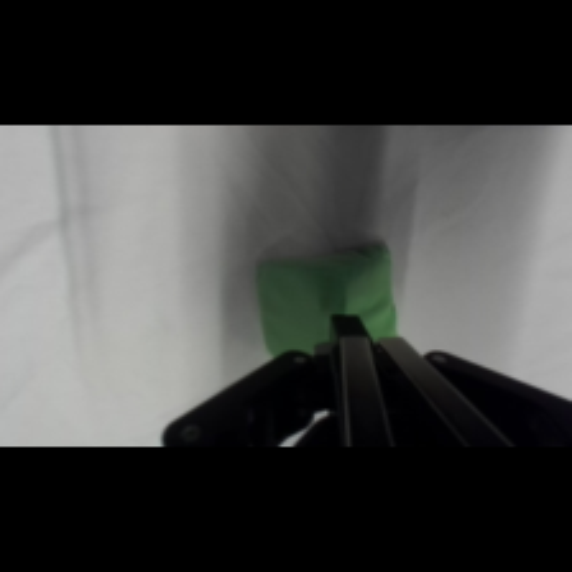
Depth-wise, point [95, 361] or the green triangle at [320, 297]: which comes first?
green triangle at [320, 297]
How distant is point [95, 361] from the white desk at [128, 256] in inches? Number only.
3.4
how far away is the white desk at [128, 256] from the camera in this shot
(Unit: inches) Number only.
8.7
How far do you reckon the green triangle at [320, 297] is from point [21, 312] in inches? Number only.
8.5
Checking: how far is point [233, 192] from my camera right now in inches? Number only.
8.5
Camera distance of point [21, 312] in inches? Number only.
8.8
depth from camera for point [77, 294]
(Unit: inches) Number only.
8.8
